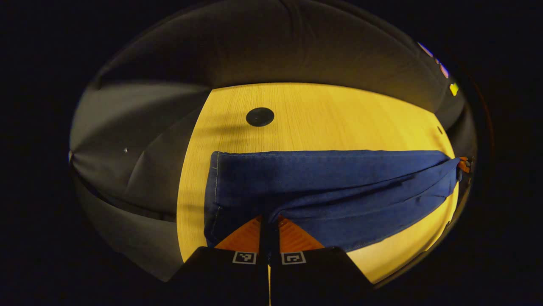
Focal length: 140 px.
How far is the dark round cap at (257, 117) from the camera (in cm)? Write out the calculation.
Real size ≈ 5.2 cm
Endpoints: (245, 117), (274, 117)
Apparent size = 274 − 245 = 29 px
Distance = focal length × real size ÷ apparent size = 140 × 5.2 ÷ 29 = 25.1 cm
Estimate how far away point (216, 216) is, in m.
0.160
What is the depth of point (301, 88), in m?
0.263
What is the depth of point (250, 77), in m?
0.250
